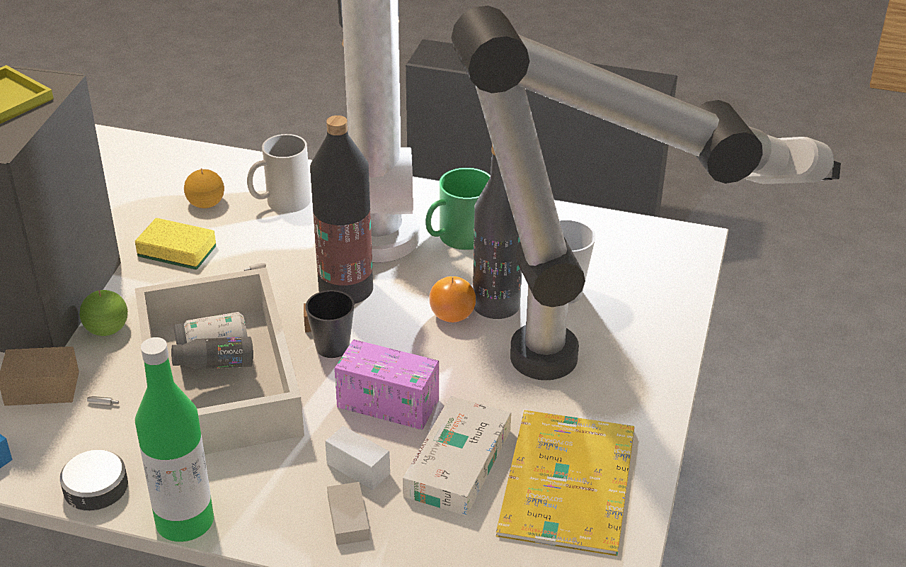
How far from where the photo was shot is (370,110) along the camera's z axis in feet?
6.573

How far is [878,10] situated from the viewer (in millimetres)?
4683

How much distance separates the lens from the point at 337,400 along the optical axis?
1866 mm

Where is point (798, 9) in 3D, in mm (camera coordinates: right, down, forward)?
(1244, -984, 4687)

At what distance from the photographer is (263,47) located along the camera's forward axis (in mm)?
4434

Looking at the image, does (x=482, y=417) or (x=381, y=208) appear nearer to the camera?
(x=482, y=417)

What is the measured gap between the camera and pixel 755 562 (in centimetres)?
270.0

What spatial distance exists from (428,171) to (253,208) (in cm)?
123.6

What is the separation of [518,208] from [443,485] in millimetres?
381

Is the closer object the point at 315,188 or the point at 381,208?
the point at 315,188

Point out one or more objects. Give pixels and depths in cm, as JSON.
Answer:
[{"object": "mug", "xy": [284, 173], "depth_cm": 220.6}, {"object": "bottle", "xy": [214, 353], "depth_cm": 185.2}]

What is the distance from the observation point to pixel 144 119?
4059mm

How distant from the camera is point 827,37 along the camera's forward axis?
177.88 inches

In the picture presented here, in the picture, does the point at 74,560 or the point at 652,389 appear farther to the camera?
the point at 74,560

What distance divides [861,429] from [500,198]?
4.844 ft

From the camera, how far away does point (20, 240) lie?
1.816 metres

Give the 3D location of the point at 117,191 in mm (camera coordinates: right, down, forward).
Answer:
(-593, -162, 2303)

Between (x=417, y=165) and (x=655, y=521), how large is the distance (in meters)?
1.886
